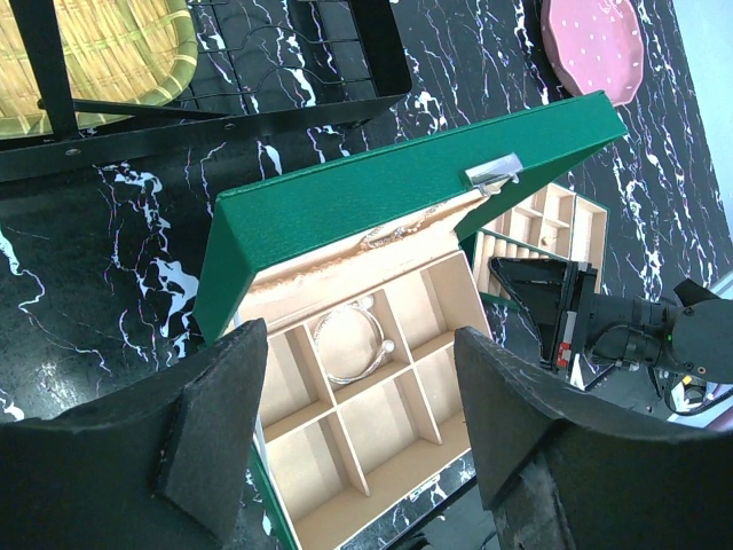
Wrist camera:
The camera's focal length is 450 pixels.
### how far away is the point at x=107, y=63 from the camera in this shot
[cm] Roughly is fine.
approximately 29 cm

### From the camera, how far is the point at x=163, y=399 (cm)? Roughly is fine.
approximately 8 cm

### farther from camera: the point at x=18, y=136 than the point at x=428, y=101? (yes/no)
no

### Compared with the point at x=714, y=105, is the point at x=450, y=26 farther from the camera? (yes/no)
no

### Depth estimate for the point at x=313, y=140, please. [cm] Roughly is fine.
approximately 40 cm

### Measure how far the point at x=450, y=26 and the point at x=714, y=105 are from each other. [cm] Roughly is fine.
approximately 58 cm

